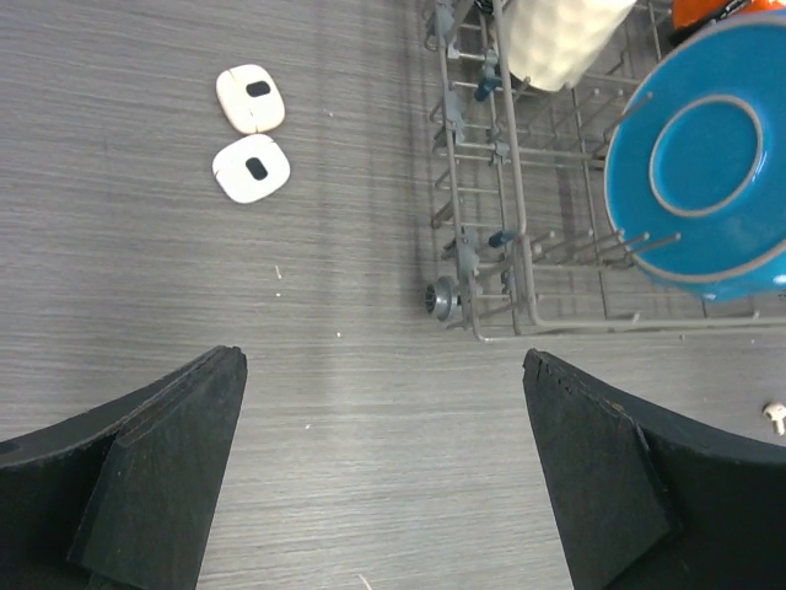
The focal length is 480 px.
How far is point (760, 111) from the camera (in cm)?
29.3
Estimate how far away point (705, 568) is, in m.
0.068
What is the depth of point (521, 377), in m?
0.413
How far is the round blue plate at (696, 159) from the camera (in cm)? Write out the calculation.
Real span ~ 17.7 cm
Edge pixels: (695, 37), (695, 291)
Apparent span = 291 - 37 = 254 px
Depth = focal length * real span / apparent span = 480 * 17.7 / 254 = 33.4 cm
